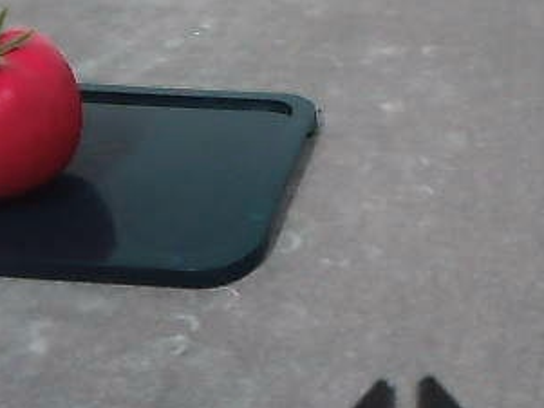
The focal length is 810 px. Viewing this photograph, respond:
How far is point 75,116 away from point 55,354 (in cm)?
12.2

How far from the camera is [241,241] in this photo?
34.9 cm

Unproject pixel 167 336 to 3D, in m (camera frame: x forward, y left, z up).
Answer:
(0.313, 0.038, -0.050)

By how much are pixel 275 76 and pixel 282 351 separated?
0.240 metres

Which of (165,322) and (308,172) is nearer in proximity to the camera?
(165,322)

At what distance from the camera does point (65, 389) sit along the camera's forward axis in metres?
0.295

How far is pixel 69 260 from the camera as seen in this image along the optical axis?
1.141ft

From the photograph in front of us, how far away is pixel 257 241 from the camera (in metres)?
0.348

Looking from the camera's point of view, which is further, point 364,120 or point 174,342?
point 364,120

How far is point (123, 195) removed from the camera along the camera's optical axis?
15.32 inches

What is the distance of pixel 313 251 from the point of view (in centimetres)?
35.0

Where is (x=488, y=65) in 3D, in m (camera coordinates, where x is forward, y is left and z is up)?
(0.497, -0.135, 0.087)

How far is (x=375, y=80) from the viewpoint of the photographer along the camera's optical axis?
491mm

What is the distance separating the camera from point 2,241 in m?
0.364

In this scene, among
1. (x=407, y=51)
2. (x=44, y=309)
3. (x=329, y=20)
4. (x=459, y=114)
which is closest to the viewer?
(x=44, y=309)

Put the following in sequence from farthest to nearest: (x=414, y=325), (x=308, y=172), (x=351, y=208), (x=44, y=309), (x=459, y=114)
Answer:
(x=459, y=114), (x=308, y=172), (x=351, y=208), (x=44, y=309), (x=414, y=325)

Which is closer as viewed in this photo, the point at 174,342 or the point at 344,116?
the point at 174,342

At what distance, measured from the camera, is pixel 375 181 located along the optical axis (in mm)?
393

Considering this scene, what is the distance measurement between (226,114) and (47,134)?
10.9 centimetres

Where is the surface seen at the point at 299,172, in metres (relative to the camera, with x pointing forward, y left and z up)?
(0.406, -0.013, 0.016)

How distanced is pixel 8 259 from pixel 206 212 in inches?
3.21

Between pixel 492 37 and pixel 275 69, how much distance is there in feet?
0.495

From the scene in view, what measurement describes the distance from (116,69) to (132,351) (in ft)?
0.840
